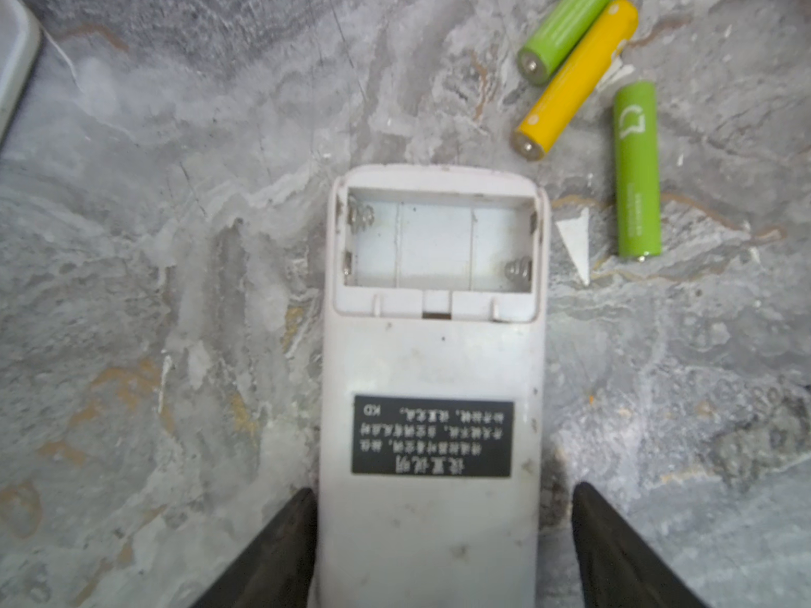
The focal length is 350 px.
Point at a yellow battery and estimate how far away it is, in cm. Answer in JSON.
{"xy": [535, 135], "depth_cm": 9.1}
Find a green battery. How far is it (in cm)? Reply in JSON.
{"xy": [564, 26], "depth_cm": 9.1}
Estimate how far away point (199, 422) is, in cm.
9.7
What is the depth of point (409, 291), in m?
0.08
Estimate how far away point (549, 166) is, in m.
0.10
